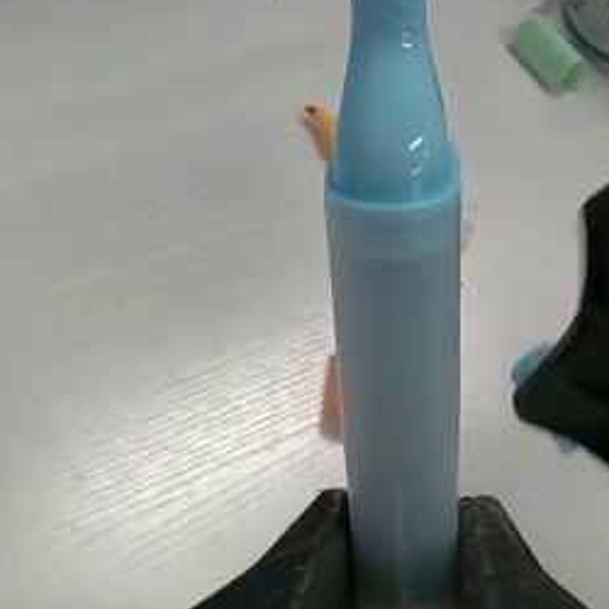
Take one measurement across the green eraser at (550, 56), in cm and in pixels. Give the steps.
Real size ~ 4.6 cm
Endpoints: (519, 26), (578, 84)
Apparent size = sqrt((578 - 519)**2 + (84 - 26)**2) = 83 px
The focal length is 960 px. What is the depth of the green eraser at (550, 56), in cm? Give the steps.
Depth = focal length * real size / apparent size = 960 * 4.6 / 83 = 53.2 cm
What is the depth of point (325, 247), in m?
0.45
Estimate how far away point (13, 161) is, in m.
0.41
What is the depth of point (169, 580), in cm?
37.0
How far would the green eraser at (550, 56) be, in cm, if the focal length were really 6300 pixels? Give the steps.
Depth = focal length * real size / apparent size = 6300 * 4.6 / 83 = 349.2 cm
